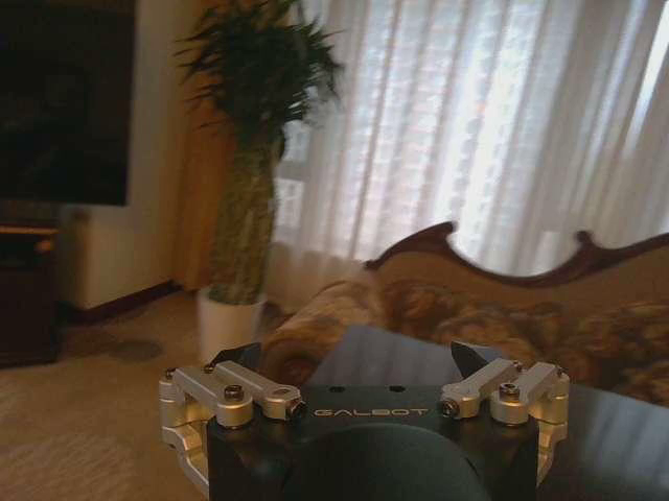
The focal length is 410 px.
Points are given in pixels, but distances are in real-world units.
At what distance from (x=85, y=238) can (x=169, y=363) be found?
0.798 metres

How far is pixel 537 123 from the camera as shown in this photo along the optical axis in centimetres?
223.4

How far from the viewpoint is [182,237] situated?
2.749 meters

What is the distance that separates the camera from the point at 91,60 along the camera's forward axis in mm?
1694

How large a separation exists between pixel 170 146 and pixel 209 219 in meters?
0.502

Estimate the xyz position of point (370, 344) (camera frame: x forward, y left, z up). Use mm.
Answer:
(697, -58, -151)

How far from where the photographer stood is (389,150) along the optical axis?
245.7 centimetres

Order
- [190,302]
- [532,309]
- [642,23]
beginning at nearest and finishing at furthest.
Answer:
[532,309] < [642,23] < [190,302]

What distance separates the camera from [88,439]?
1.460m

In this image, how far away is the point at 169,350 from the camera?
83.82 inches

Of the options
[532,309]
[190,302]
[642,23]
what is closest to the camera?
[532,309]

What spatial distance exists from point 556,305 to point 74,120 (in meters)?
2.129

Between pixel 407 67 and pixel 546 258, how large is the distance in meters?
1.352

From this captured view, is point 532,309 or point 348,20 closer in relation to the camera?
point 532,309

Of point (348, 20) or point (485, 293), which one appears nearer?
point (485, 293)

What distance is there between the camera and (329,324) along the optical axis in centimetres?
128.0

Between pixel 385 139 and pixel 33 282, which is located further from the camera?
pixel 385 139

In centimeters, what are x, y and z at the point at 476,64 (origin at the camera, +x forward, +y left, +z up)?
(225.6, -77.2, 105.7)

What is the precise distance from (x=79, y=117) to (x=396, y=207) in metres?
1.669

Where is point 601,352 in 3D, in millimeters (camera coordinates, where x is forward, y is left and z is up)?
(1485, -965, -352)

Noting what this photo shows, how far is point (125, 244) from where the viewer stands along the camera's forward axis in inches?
93.21

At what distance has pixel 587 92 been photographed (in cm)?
215.1

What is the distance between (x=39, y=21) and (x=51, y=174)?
0.578 meters
